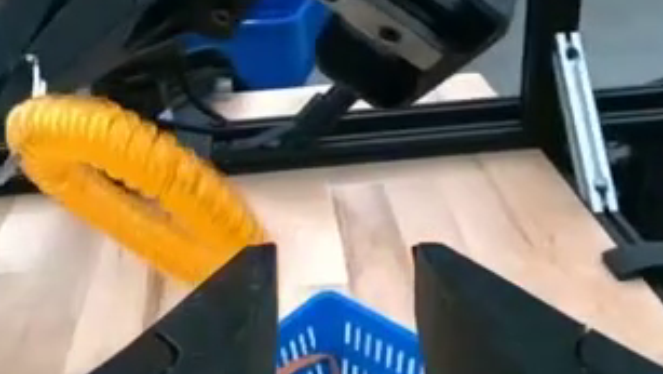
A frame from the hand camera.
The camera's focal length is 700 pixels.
Of the point at x=145, y=310 and the point at x=195, y=321, which has the smaller depth?
=> The point at x=195, y=321
Measure the straight-line distance from the point at x=409, y=316 to the point at x=24, y=27. Measure in cm.
=> Approx. 36.5 cm
Tell me how far into the scene the point at x=57, y=323 sits, measured from the camera. Measure in cm.
=> Approx. 46.5 cm
camera to the point at x=173, y=342 longer than camera to the point at x=482, y=230? Yes or no?
=> No
Depth to the point at x=409, y=316, please. Measure in cm.
=> Approx. 46.0 cm
Based on this photo, what's the distance between the point at x=482, y=230 and the point at x=195, y=321, in cm?
=> Approx. 47.9 cm
